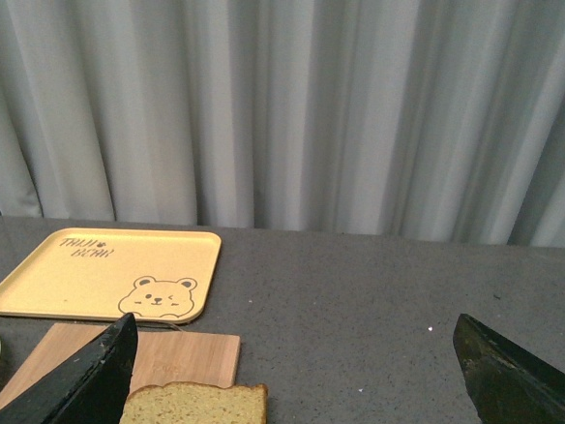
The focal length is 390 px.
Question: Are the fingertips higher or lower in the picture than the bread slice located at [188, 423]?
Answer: Higher

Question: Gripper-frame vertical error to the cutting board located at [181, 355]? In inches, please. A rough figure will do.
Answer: 11 inches down

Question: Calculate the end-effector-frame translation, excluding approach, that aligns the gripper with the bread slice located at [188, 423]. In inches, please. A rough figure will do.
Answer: 3 inches to the left, 10 inches down

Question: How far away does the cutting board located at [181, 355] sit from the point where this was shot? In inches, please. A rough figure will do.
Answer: 17 inches

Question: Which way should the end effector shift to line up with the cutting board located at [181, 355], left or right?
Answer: Left

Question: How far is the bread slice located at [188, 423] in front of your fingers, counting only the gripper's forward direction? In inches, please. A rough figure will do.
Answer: 6 inches

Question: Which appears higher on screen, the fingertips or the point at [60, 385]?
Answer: The fingertips

